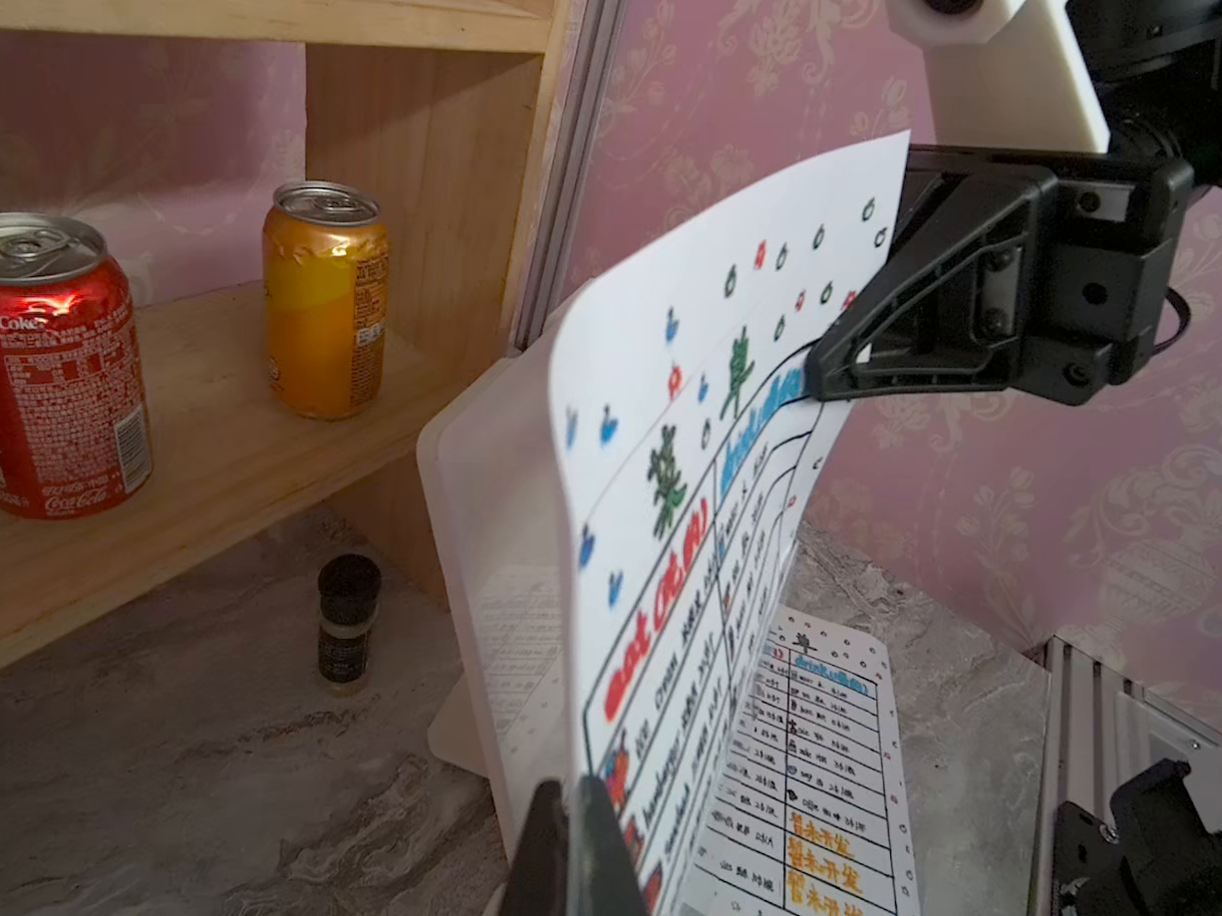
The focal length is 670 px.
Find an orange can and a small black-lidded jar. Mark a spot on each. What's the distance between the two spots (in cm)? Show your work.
Orange can: pixel (323, 228), depth ≈ 33.5 cm
Small black-lidded jar: pixel (350, 577), depth ≈ 45.7 cm
Gap across the image ≈ 19.0 cm
Depth gap = 45.7 − 33.5 = 12.2 cm
Straight-line distance = √(gap across the image² + depth gap²) = √(19.0² + 12.2²) = 22.6 cm
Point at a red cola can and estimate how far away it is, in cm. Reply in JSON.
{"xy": [31, 307], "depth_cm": 24.5}
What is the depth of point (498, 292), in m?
0.42
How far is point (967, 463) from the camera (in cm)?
73.3
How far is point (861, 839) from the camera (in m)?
0.51
